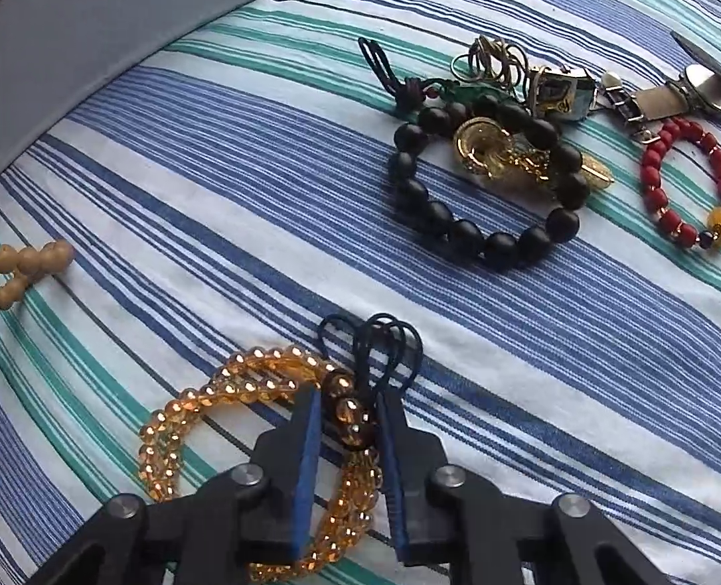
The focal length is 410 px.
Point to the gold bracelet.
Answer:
[194, 420]

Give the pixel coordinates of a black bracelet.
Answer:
(473, 221)

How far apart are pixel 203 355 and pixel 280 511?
3.18 inches

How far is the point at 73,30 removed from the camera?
0.148 m

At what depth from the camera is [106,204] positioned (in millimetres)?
163

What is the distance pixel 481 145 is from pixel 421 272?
5.3 cm

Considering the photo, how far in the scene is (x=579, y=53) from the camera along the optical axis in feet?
0.533

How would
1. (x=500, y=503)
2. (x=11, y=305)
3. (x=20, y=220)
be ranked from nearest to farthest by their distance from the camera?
1. (x=500, y=503)
2. (x=11, y=305)
3. (x=20, y=220)

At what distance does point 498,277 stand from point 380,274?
4.1 centimetres

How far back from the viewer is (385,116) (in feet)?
0.520

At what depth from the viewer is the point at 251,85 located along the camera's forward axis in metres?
0.173

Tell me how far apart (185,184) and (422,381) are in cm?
12.5

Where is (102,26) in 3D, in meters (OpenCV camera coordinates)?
(-0.143, -0.149, 0.157)

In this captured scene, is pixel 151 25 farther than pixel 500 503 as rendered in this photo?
Yes

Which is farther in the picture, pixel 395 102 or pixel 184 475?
pixel 395 102

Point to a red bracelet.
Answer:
(685, 188)

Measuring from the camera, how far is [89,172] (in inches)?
6.76

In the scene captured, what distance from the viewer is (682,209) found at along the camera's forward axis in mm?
132

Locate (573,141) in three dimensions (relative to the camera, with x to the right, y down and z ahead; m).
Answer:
(0.090, -0.063, 0.147)

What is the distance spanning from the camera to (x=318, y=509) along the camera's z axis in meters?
0.118
